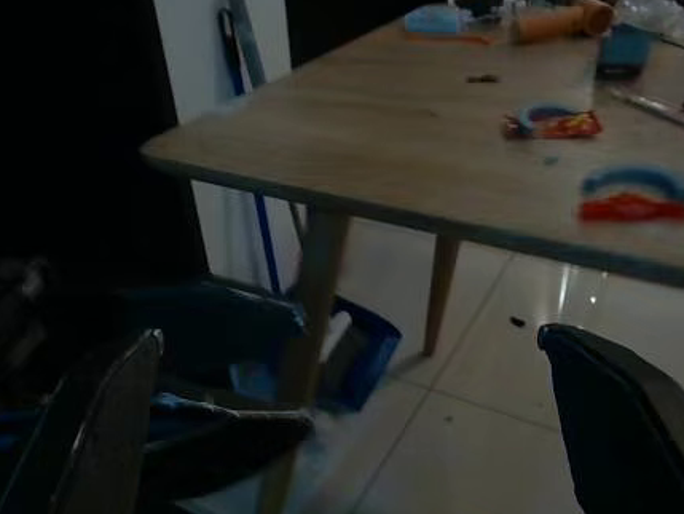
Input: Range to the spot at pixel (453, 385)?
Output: about 131.4 cm
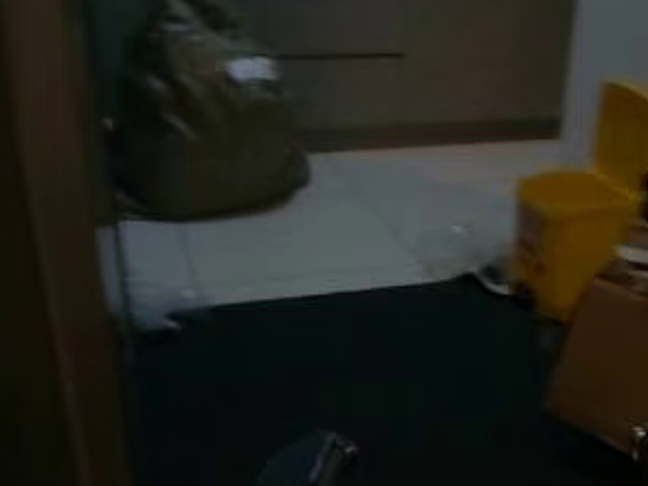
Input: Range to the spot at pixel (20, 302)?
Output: about 88.2 cm
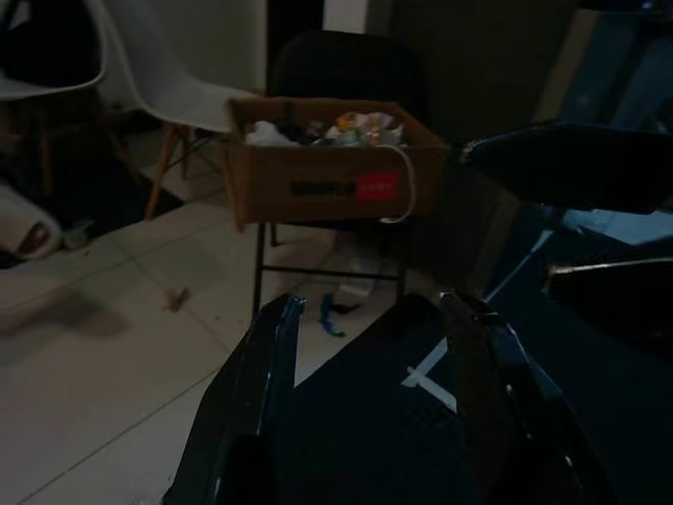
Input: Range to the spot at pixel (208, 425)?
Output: about 7.1 cm
